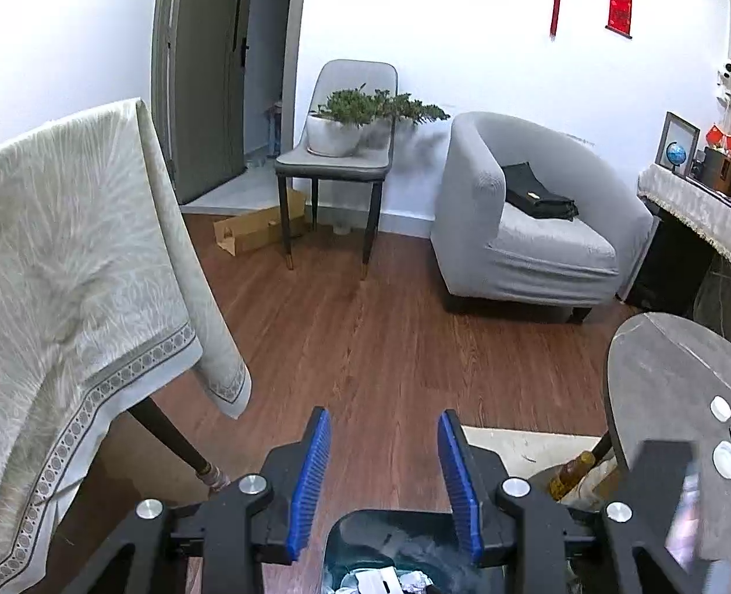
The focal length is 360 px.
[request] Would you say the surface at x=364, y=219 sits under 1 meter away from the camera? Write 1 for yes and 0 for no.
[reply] 0
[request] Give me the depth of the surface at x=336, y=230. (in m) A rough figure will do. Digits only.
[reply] 1.7
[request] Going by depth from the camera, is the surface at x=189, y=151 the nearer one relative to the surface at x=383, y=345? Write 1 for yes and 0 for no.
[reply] 0
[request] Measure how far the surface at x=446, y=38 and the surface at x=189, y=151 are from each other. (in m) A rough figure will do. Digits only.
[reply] 1.6
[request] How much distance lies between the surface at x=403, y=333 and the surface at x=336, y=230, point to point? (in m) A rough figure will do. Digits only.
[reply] 0.8
